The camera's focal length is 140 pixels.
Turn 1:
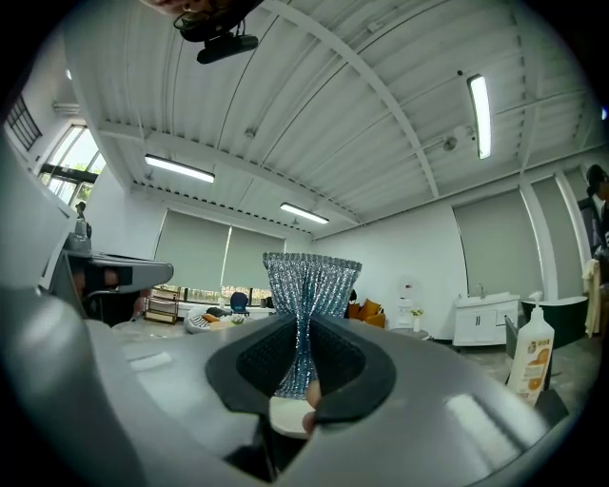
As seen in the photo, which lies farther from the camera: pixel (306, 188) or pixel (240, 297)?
pixel (240, 297)
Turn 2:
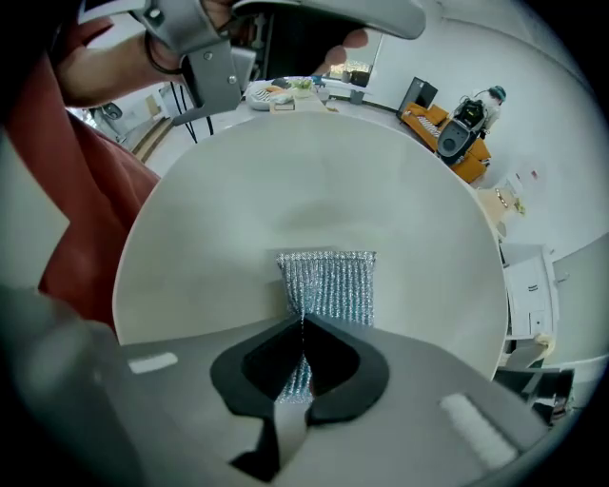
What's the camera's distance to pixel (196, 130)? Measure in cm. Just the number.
154
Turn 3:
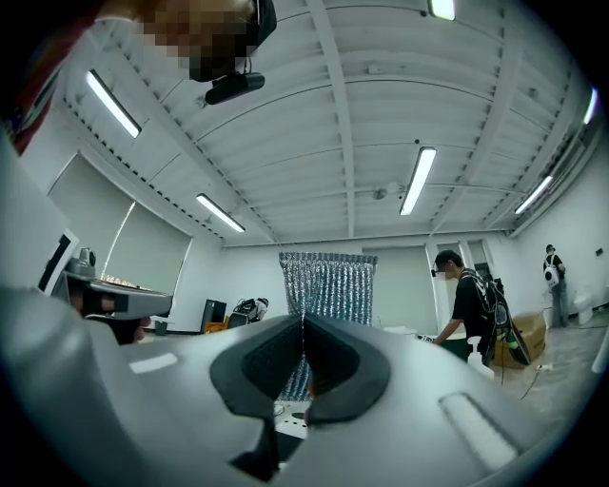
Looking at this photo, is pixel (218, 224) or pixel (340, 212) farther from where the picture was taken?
pixel (218, 224)
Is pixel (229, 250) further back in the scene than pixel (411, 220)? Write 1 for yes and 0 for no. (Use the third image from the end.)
1
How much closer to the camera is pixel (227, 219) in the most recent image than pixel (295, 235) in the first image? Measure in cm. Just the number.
224
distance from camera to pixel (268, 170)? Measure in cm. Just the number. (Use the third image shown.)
184
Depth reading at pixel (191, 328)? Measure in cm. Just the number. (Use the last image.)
277
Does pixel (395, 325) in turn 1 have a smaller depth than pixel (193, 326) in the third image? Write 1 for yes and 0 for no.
1
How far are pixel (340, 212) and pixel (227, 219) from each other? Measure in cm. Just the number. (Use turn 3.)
205
